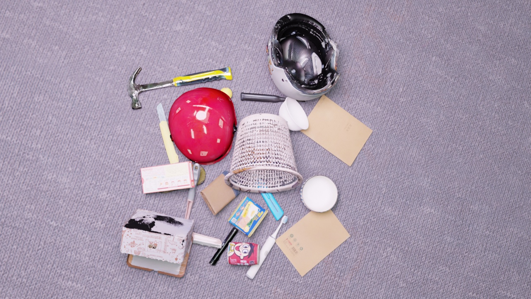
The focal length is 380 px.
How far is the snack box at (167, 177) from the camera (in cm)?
111.9
